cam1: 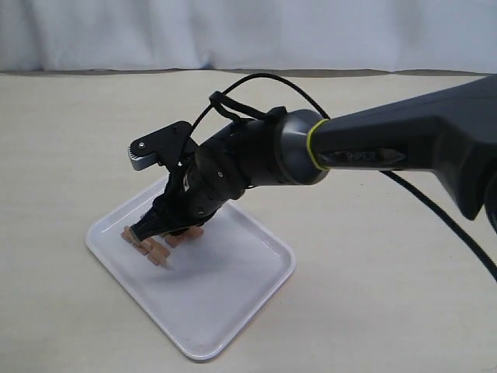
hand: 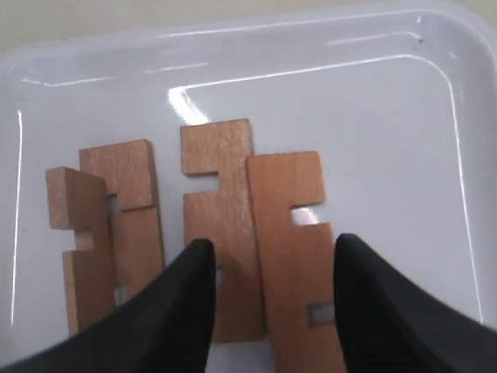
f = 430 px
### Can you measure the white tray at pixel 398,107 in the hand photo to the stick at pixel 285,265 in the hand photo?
~7.2 centimetres

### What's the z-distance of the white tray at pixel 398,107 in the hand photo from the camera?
~15.8 centimetres

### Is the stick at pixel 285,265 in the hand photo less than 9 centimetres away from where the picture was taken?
no

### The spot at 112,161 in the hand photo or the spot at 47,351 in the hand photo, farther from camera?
the spot at 112,161 in the hand photo

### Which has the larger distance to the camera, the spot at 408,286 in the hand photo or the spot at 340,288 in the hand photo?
the spot at 340,288 in the hand photo

